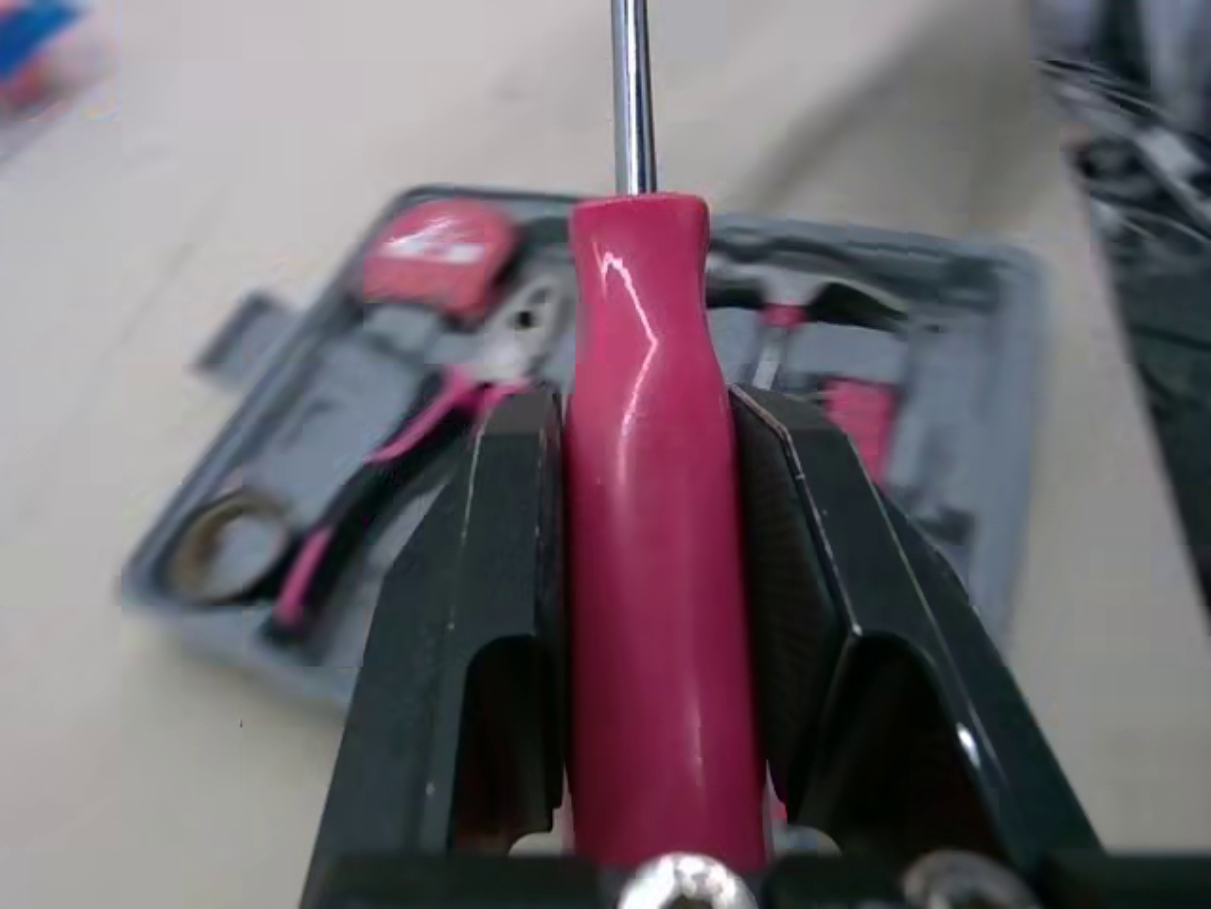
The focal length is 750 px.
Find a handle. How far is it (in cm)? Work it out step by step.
Location: (649, 550)
Endpoints: (570, 538), (739, 530)
Apparent size = √((739 − 570)² + (538 − 530)²) = 169 px
True size ≈ 1.8 cm
Depth = focal length × true size ÷ apparent size = 750 × 1.8 ÷ 169 = 8.0 cm
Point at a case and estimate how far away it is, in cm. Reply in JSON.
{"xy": [986, 379], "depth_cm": 21.3}
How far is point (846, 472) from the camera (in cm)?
6.9
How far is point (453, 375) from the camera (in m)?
0.245
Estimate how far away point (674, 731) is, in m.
0.068
